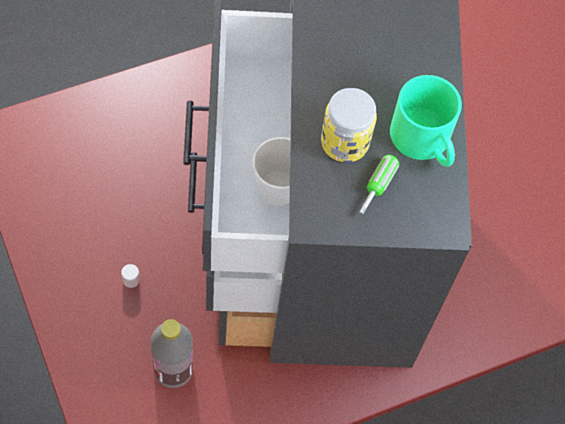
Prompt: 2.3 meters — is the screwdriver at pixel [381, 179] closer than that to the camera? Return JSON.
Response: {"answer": true}

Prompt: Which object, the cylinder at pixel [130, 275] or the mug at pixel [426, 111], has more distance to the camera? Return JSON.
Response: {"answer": "cylinder"}

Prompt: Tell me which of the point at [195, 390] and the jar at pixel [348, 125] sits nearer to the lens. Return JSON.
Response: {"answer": "jar at pixel [348, 125]"}

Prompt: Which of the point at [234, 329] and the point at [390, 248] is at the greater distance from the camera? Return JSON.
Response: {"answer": "point at [234, 329]"}

